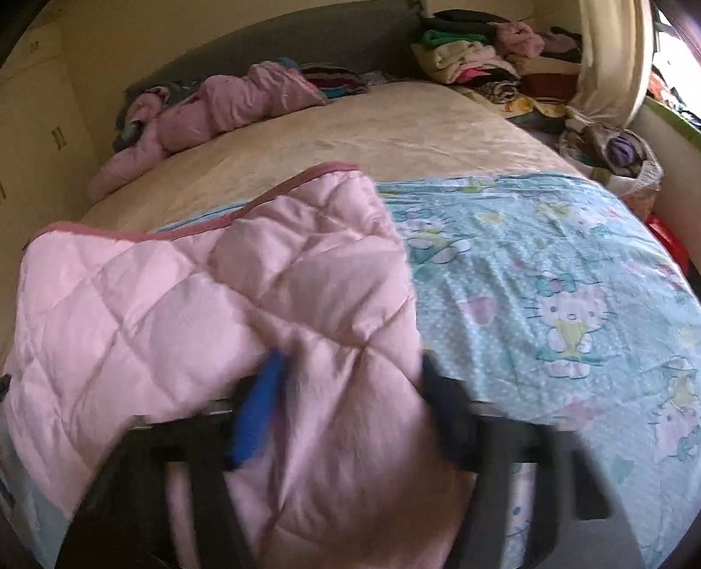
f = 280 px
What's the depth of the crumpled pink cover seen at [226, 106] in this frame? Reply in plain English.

That's 86.7 cm.

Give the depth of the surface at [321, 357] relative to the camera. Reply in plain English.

Approximately 11.6 cm.

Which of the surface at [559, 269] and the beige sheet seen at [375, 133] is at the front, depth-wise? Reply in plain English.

It's the surface at [559, 269].

